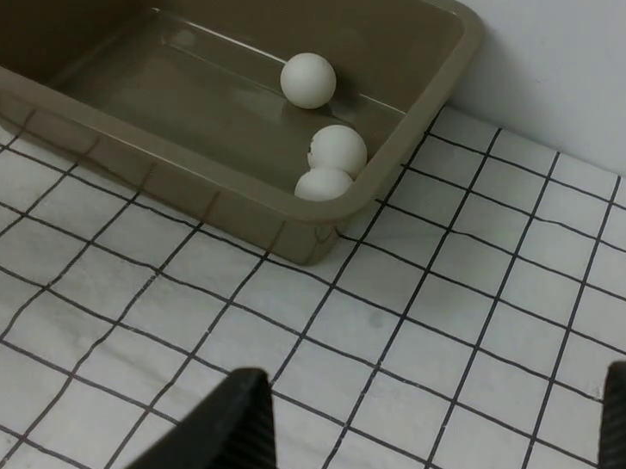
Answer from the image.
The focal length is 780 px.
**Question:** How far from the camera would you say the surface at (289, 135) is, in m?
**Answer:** ~0.566 m

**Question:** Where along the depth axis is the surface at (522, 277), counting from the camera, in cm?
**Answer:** ~49.4 cm

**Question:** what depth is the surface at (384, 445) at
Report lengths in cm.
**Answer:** ~41.9 cm

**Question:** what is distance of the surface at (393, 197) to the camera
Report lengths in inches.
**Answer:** ~21.0 in

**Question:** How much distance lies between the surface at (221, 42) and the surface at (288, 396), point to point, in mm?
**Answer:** ~313 mm

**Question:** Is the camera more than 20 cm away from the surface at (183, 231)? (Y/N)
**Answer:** Y

